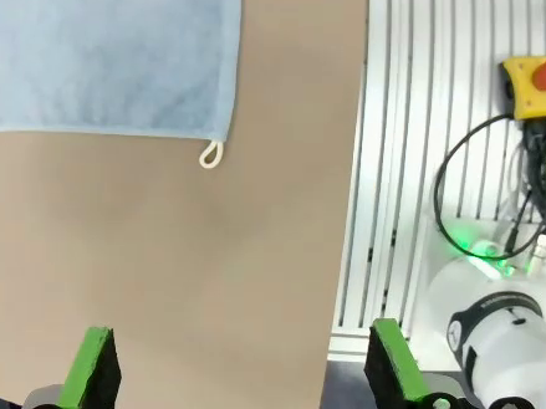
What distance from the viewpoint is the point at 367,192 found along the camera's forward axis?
1.997ft

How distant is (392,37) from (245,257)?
1.131 feet

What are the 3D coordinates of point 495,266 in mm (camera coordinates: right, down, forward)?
(296, 81, 547)

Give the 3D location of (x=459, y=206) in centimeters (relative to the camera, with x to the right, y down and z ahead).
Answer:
(26.1, 0.3, 59.7)

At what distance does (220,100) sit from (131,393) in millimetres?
393

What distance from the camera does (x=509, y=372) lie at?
14.51 inches

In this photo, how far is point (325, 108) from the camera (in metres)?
0.448

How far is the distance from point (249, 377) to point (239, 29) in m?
0.398

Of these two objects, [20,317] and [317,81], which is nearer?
[317,81]

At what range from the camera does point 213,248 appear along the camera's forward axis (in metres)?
0.489

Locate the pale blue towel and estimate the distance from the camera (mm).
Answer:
[105, 16], 440 mm

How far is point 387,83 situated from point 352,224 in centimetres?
19.8

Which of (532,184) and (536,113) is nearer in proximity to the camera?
(536,113)

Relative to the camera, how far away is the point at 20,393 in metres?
0.564

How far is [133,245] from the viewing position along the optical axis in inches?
19.51

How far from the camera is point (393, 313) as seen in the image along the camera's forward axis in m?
0.644

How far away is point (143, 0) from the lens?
435 mm
